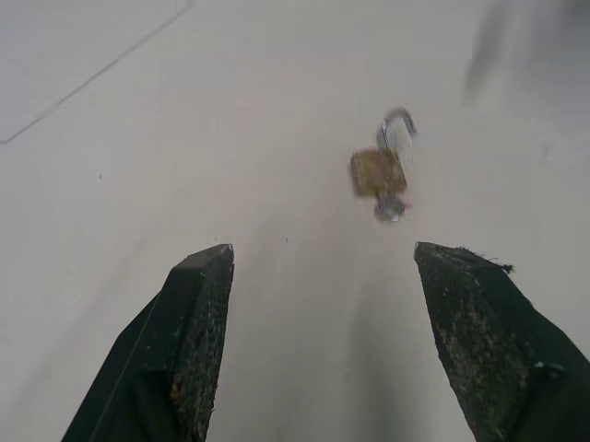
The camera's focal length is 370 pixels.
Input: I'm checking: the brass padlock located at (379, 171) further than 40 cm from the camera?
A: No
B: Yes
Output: A
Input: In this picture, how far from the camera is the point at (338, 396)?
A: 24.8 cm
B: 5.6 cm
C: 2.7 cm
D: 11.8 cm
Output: D
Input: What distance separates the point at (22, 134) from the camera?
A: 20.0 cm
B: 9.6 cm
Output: A
